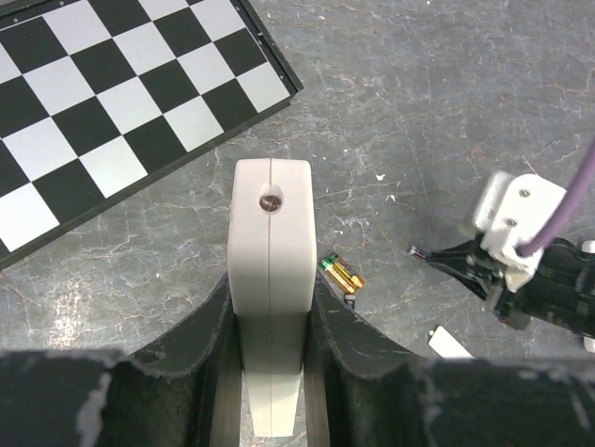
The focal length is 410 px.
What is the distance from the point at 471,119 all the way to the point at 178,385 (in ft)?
1.661

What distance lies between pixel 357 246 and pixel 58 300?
26.5cm

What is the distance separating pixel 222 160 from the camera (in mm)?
365

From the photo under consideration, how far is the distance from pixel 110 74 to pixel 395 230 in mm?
296

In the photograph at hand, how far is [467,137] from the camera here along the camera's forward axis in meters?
0.477

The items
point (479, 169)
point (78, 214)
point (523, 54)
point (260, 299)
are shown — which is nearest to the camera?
point (260, 299)

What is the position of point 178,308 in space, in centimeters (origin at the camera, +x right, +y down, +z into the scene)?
(-9.9, 7.0, 33.3)

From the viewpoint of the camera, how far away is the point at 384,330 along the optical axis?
15.80 inches

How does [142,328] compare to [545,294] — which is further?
[142,328]

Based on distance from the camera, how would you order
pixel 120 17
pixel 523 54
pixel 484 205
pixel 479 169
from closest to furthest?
pixel 484 205, pixel 120 17, pixel 479 169, pixel 523 54

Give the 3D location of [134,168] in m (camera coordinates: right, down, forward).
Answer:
(-0.123, -0.041, 0.300)

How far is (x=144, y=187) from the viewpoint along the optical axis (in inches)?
13.19

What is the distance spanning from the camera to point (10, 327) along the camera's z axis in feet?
0.942

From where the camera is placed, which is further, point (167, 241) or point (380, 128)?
point (380, 128)

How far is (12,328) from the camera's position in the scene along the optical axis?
11.32 inches

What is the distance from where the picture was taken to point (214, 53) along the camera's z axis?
33.7cm

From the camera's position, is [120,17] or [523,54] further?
[523,54]

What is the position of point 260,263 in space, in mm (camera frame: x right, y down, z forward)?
(-9, 9, 94)

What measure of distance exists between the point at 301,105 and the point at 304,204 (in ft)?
1.063

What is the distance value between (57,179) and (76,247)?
5.9cm

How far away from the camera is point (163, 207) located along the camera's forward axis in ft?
1.116

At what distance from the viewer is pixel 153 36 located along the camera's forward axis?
0.320 m

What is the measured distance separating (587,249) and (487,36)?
0.288 m
